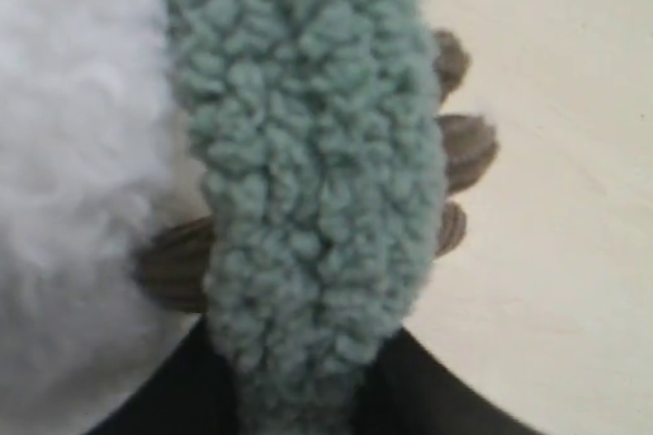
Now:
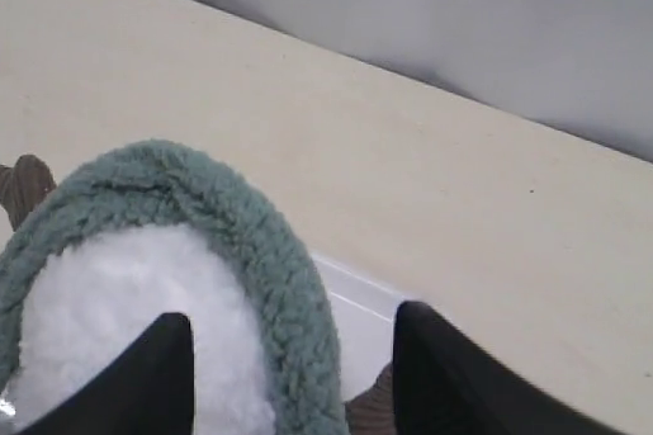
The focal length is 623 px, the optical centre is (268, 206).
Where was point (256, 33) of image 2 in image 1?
out of view
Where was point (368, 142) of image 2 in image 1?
out of view
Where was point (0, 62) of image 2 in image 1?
out of view
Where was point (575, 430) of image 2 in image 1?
on the gripper
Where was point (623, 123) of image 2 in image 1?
out of view
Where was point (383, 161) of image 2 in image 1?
out of view
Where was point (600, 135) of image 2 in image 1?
out of view
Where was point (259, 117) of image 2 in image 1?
out of view
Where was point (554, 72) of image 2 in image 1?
out of view
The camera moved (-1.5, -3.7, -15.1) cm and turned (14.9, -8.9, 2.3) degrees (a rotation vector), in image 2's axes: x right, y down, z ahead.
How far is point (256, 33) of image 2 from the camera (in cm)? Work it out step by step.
Match in image 1: out of view, so can't triangulate
Depth ≈ 51.8 cm
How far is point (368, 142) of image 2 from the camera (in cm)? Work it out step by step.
Match in image 1: out of view, so can't triangulate
Depth ≈ 47.0 cm
